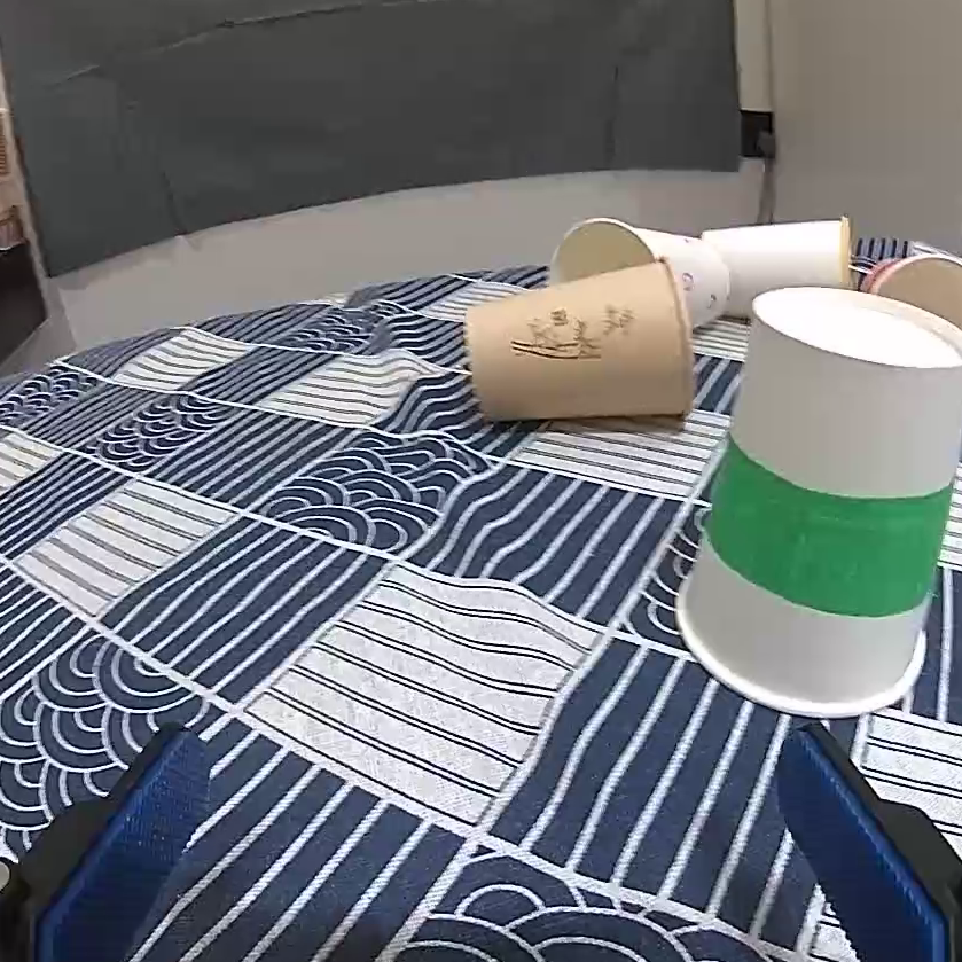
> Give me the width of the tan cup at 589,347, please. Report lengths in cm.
approximately 5.5 cm
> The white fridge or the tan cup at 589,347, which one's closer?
the tan cup
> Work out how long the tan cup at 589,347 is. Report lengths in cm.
approximately 8.5 cm
